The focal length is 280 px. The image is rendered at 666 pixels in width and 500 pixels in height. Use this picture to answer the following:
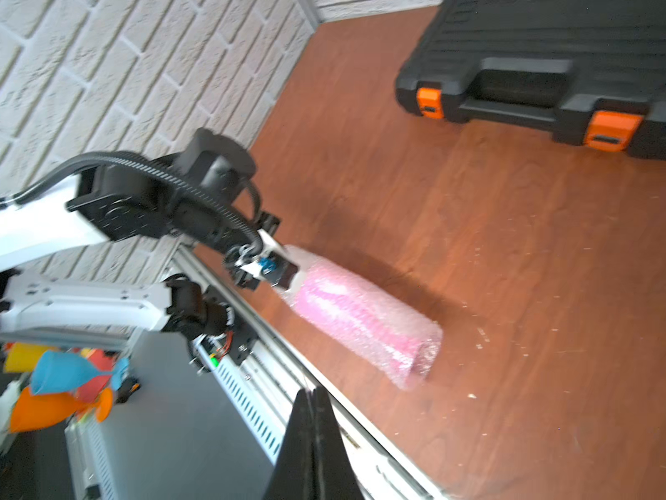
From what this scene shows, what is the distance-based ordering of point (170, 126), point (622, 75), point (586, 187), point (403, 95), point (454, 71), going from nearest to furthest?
point (622, 75) < point (586, 187) < point (454, 71) < point (403, 95) < point (170, 126)

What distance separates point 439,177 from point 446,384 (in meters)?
0.281

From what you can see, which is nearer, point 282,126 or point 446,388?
point 446,388

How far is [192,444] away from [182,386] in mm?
111

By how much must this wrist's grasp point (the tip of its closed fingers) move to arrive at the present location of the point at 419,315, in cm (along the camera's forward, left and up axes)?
(26.3, -11.3, -2.6)

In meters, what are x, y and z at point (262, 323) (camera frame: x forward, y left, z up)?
(0.535, 0.138, -0.133)

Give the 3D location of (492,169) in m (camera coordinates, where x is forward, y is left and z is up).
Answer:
(0.421, -0.229, 0.109)

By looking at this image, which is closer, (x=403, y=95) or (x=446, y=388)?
(x=446, y=388)

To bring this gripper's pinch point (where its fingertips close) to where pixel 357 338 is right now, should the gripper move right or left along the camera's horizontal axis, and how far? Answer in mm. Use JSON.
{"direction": "right", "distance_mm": 36}

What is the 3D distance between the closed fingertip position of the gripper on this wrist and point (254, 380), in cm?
46.8

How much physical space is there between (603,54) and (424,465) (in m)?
0.486

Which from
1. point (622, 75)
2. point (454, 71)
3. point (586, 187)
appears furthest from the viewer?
point (454, 71)

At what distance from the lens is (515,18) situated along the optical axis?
396 mm

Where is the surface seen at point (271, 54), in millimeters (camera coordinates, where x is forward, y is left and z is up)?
(775, 178, 518)

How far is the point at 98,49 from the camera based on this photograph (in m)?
0.504

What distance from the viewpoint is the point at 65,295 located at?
1.155 ft

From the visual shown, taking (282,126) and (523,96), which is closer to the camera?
(523,96)

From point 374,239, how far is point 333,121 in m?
0.284

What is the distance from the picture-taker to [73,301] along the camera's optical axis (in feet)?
1.166

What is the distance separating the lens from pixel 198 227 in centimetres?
30.9

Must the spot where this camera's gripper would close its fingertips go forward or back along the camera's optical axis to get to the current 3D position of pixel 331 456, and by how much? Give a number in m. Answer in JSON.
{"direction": "back", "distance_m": 0.030}

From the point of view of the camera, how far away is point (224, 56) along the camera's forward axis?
68.8 centimetres

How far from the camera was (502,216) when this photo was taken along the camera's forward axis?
39.7cm

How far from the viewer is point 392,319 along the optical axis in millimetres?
345

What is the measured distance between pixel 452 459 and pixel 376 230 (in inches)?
11.92

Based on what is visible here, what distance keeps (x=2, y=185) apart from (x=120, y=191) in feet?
1.566

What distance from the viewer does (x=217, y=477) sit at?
1.581ft
